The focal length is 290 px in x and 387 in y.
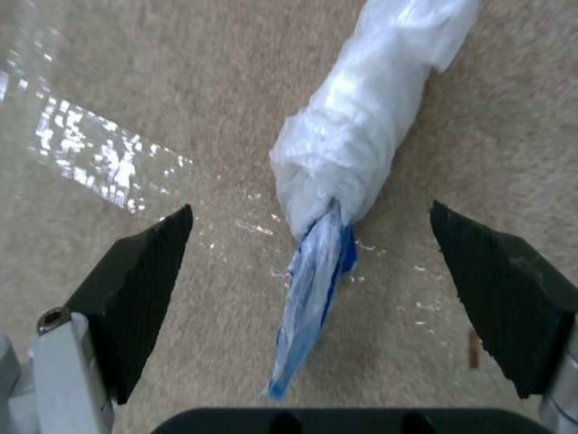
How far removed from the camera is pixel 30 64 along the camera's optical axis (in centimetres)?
20.9

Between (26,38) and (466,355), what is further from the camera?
(26,38)

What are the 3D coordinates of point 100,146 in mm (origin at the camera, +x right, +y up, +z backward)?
(-125, 36, -196)

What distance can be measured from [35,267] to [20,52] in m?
0.12

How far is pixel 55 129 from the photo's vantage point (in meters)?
0.20

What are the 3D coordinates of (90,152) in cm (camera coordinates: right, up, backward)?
(-13.2, 3.3, -19.7)

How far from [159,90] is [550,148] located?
0.739 feet

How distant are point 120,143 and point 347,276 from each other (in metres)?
0.16

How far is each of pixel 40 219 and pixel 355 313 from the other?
212 millimetres

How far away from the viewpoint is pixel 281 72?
179 millimetres

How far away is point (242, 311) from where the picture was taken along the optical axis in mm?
174

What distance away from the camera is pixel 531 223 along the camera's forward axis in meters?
0.15

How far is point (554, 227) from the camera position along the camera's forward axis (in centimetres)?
15.0

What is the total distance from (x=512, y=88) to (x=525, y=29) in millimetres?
25

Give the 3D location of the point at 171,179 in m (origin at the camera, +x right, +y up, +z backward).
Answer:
(-0.074, 0.018, -0.186)

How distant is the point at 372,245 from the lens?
16.5 cm

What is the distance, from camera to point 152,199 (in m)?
0.19

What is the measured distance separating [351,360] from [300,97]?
0.12 meters

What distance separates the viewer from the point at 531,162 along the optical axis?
0.503 ft
